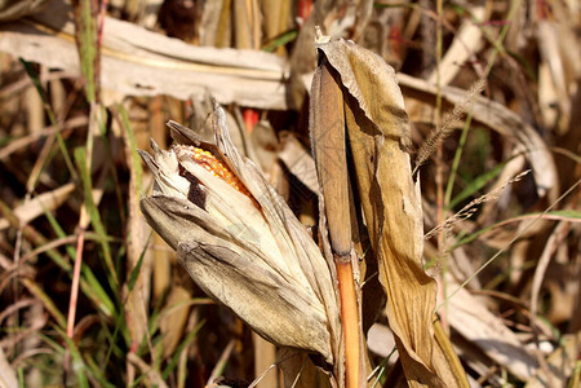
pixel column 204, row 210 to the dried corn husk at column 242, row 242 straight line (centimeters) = 4
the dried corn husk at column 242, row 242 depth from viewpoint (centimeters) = 75
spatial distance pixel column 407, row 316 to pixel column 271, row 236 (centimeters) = 13
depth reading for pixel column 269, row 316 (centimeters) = 75
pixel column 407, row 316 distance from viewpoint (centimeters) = 80
